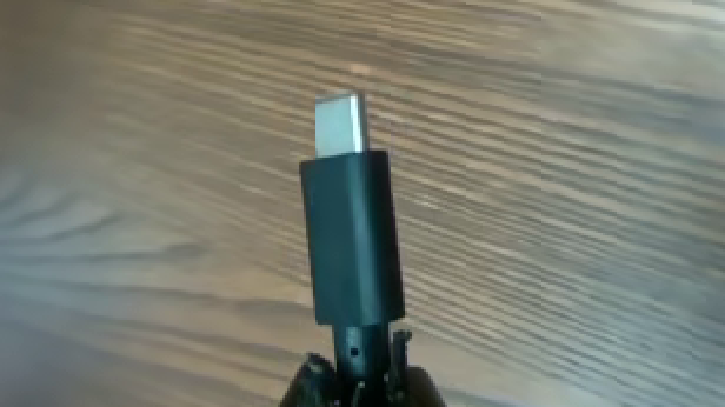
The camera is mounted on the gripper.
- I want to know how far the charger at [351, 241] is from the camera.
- Roughly 90 mm
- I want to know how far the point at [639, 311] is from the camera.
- Roughly 209 mm
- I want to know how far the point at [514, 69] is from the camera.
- Roughly 215 mm
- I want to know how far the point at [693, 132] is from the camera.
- Roughly 191 mm
